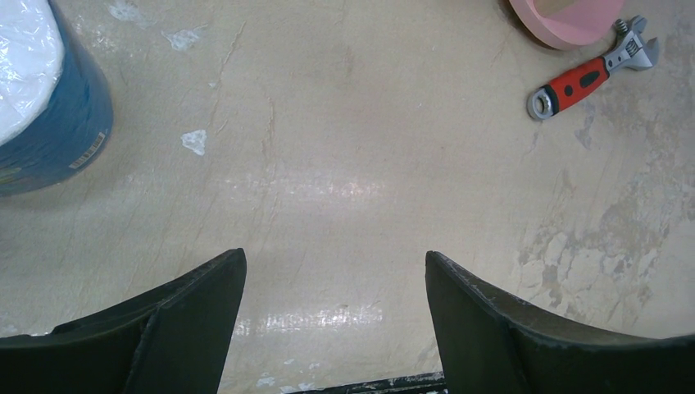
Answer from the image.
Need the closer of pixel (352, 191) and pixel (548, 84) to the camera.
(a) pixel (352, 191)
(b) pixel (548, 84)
a

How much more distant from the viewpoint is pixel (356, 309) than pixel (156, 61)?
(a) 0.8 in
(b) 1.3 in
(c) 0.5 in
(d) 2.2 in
d

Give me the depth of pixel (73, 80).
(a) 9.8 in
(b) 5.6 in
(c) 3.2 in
b

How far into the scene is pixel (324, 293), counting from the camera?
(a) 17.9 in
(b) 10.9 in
b

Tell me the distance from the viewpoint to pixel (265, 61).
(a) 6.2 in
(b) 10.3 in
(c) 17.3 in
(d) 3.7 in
b

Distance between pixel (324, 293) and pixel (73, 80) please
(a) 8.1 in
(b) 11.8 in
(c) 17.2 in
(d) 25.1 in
a

